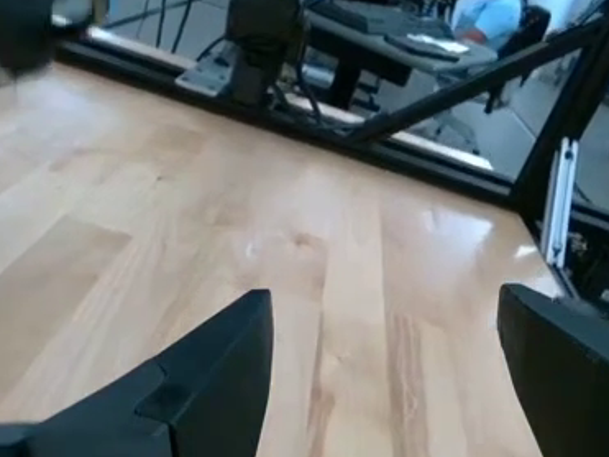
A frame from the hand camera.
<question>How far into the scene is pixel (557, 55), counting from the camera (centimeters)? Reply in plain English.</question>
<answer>The distance between the lens and pixel (557, 55) is 55.5 centimeters.</answer>
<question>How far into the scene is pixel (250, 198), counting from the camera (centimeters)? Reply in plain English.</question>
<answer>The distance between the lens and pixel (250, 198) is 47.4 centimeters.</answer>
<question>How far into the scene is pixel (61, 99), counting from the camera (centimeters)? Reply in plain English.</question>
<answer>The distance between the lens and pixel (61, 99) is 52.8 centimeters.</answer>
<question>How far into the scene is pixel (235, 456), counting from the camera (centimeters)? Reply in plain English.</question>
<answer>The distance between the lens and pixel (235, 456) is 8.1 centimeters.</answer>
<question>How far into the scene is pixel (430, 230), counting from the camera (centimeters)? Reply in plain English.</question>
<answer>The distance between the lens and pixel (430, 230) is 52.6 centimeters.</answer>
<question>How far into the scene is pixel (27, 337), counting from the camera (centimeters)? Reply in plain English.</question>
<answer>The distance between the lens and pixel (27, 337) is 27.7 centimeters.</answer>
